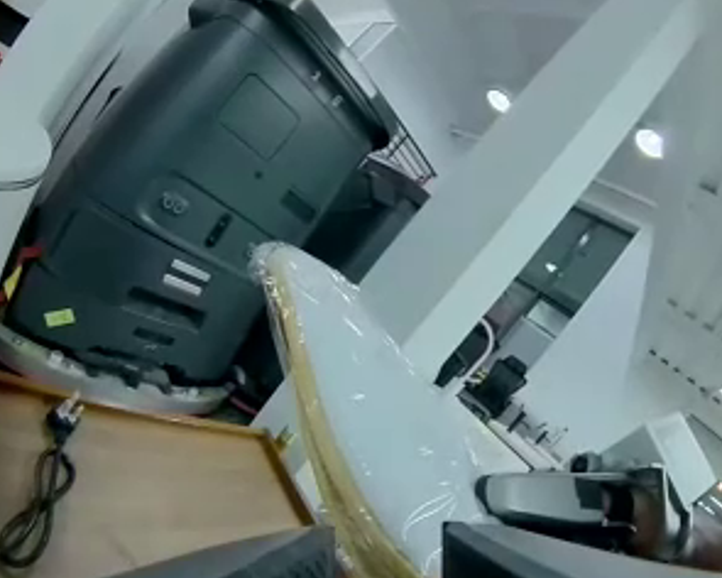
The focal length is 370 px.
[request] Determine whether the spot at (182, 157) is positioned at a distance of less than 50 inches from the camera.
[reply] yes
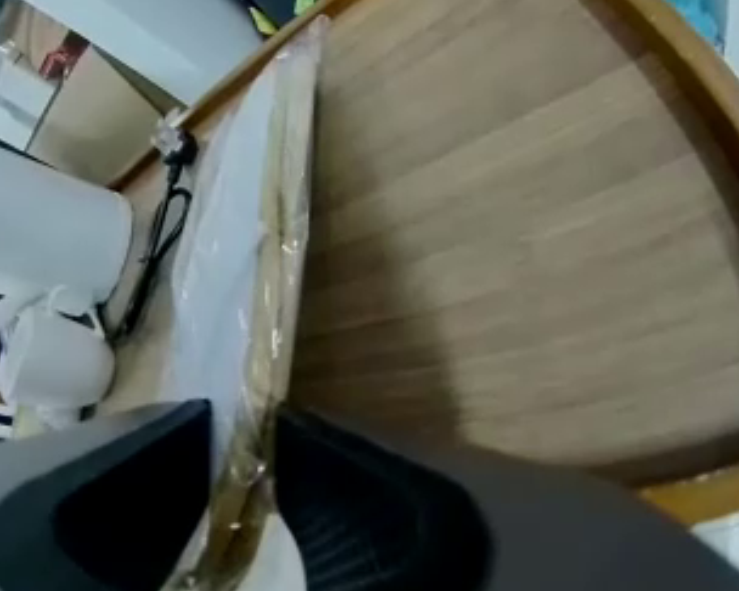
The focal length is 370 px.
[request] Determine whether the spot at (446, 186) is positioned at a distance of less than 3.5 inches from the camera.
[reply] no
